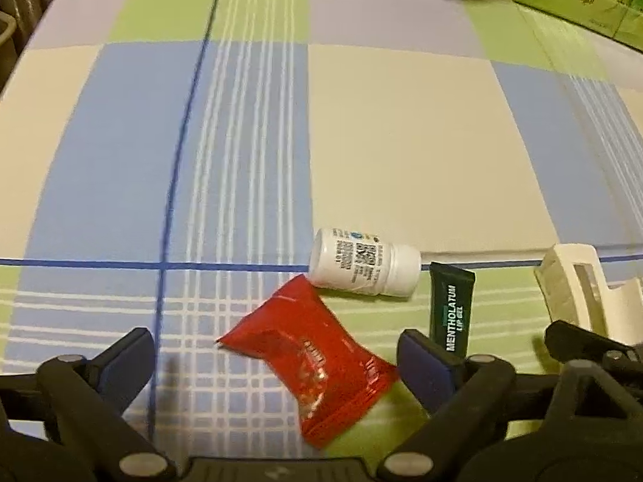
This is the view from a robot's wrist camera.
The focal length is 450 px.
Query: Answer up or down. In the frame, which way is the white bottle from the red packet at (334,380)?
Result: up
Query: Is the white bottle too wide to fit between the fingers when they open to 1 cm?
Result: yes
